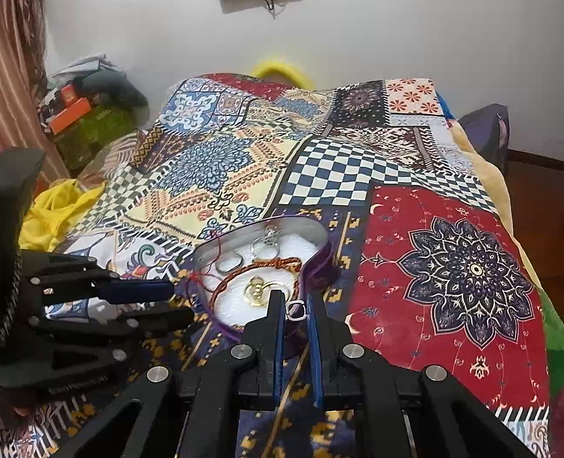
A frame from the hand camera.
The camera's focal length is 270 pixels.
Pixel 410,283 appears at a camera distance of 6.5 inches.
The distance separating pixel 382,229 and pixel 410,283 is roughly 2.2 inches.
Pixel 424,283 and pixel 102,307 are 10.0 inches apart.
